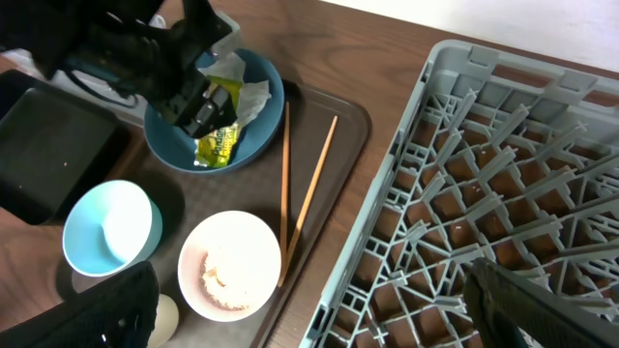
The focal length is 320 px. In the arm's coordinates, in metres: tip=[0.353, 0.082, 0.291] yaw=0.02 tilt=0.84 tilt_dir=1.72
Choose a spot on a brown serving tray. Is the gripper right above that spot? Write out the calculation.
Brown serving tray: pixel (190, 196)
Going straight down, the gripper lands at: (340, 300)
Offset right in the picture ≈ -0.206 m
Offset up in the picture ≈ 0.134 m
Picture right, in the arm's axes = (cos(yaw), sin(yaw)) = (cos(0.02), sin(0.02)) = (1.000, 0.020)
Picture up, in the arm's axes = (-sin(yaw), cos(yaw)) = (-0.020, 1.000)
Move = offset right · picture right + offset up · picture up = -0.206 · (1.000, 0.020) + 0.134 · (-0.020, 1.000) = (-0.209, 0.130) m
New position = tip + move = (0.353, 0.082) + (-0.209, 0.130) = (0.144, 0.212) m
Length of the move = √((-0.209)² + 0.130²) = 0.246 m
Lined up (within 0.02 m)? 0.246 ≥ 0.02, so no
